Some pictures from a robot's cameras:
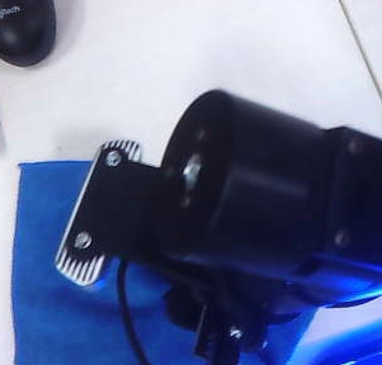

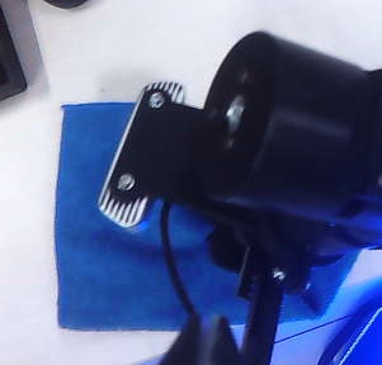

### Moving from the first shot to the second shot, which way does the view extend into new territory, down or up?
down

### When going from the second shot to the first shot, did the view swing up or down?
up

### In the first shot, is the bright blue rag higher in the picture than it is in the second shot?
no

